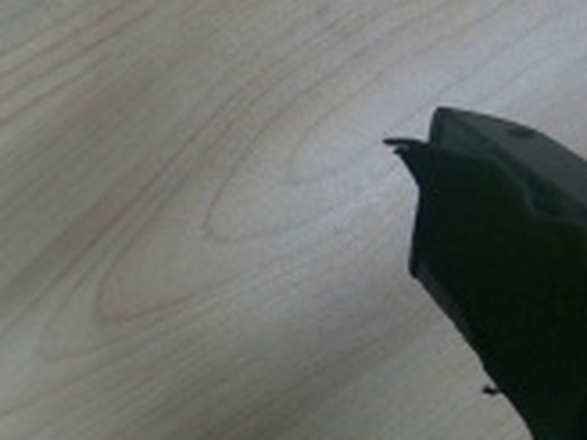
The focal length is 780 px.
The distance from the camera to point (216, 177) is 17.3 cm.
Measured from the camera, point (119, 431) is 17.3 cm away.
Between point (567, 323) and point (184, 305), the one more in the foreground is point (567, 323).
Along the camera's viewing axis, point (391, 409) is 19.2 cm out.
